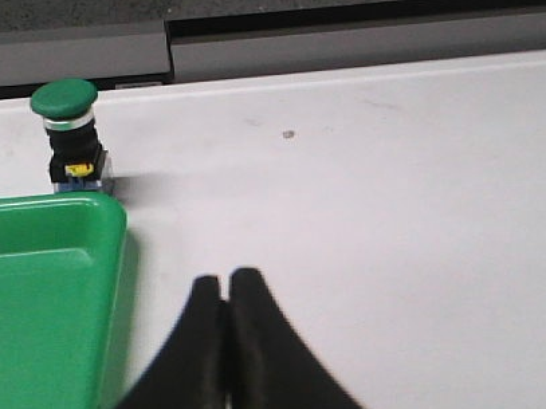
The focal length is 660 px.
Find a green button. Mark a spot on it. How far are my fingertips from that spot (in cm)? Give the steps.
Where the fingertips would meet: at (238, 322), depth ≈ 11.7 cm
Green button: at (69, 97), depth ≈ 37.6 cm
Ahead = object depth - fingertip depth = 37.6 - 11.7 = 25.9 cm
Right of the fingertips ≈ -8.9 cm
Down from the fingertips ≈ -5.7 cm
Total distance = √(ahead² + right² + down²) = √(25.9² + (-8.9)² + (-5.7)²) = 28.0 cm
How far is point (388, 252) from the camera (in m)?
0.36
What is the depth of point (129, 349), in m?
0.32
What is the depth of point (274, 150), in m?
0.45
